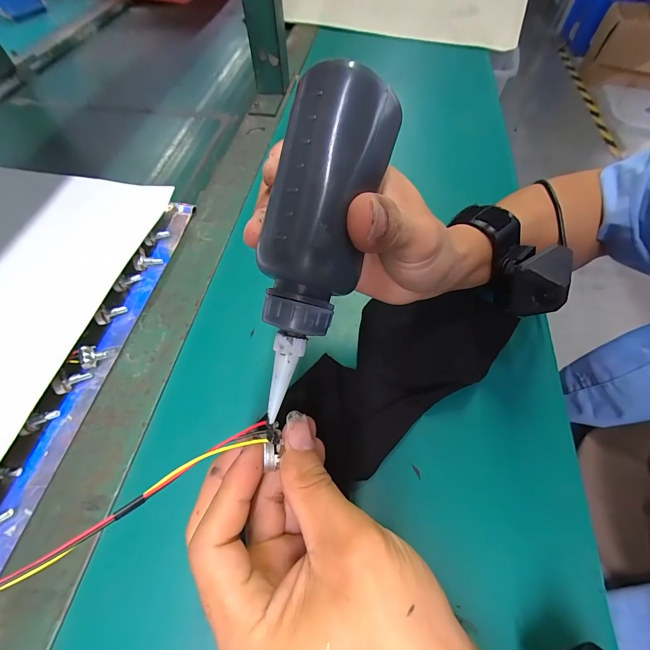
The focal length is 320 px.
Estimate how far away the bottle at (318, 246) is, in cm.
13.9
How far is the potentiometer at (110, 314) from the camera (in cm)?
28.7
